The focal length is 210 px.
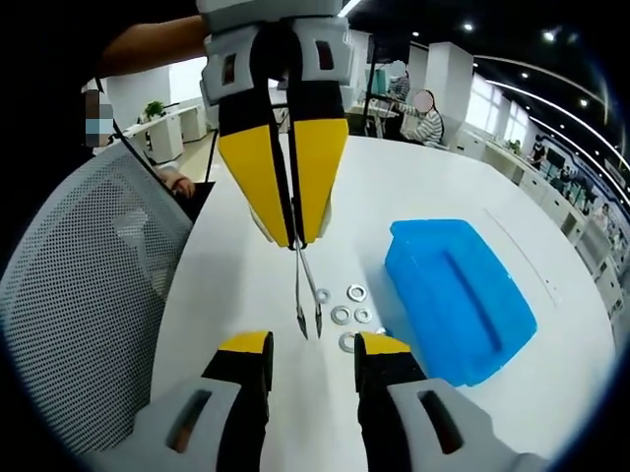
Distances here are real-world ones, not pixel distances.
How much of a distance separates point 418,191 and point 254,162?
392 millimetres

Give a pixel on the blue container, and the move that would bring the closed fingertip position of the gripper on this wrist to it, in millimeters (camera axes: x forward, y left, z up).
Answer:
(459, 295), offset (66, -159, -1)

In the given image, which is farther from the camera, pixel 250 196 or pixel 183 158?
pixel 183 158

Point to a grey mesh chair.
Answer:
(89, 295)

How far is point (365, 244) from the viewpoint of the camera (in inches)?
9.84

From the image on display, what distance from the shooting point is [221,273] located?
20.1 centimetres

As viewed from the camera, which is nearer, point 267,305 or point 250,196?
point 250,196

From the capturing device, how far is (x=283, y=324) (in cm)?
16.8

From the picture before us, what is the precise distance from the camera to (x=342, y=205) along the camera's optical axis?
31.2 cm

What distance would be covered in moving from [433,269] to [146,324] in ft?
1.100

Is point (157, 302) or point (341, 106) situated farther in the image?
point (157, 302)

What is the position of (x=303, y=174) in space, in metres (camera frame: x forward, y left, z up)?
(0.071, 0.005, 0.023)

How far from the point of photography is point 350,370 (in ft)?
0.457

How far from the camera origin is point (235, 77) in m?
0.066

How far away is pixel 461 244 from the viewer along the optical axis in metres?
0.220

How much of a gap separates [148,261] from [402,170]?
1.706 feet

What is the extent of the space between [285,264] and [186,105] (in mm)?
4801

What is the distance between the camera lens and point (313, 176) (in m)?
0.071

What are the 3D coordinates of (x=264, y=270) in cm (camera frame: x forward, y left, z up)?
(21.0, 5.4, -3.2)
